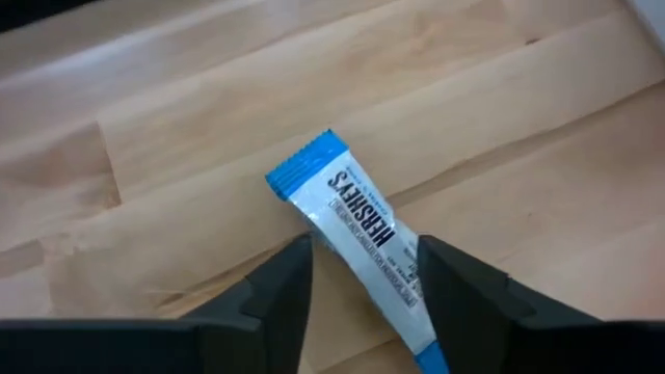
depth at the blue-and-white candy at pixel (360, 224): 121 mm
